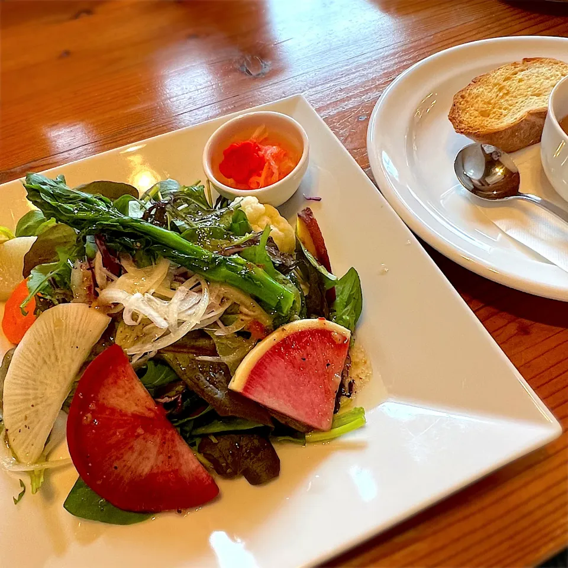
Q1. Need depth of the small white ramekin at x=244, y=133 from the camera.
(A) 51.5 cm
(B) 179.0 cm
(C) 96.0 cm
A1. A

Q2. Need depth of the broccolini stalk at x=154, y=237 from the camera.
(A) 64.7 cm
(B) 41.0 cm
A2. B

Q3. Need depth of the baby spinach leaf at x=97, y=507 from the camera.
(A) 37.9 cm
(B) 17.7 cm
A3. A

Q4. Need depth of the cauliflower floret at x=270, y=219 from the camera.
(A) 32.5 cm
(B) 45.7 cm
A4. B

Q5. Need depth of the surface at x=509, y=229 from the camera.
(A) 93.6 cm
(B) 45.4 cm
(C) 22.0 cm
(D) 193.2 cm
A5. B

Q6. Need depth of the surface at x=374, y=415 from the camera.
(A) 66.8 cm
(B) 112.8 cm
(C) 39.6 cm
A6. C

